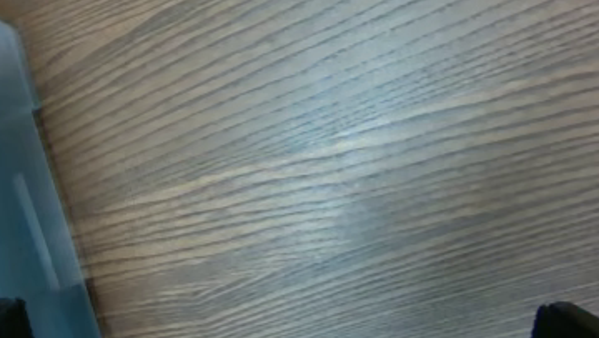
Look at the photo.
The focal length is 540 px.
As for the point at column 97, row 335 and the point at column 558, row 195, the farther away is the point at column 97, row 335.
The nearer to the camera, of the point at column 207, row 297 and the point at column 566, row 75, is the point at column 566, row 75.
Straight-line distance, the point at column 207, row 297 to the point at column 566, row 75: 0.269 m.
Measured from the camera, the point at column 87, row 122 is 0.384 m away.
From the point at column 579, row 14 to the point at column 97, row 335 it is 0.377 m.
From the lens, the point at column 383, row 44 is about 0.341 m away.
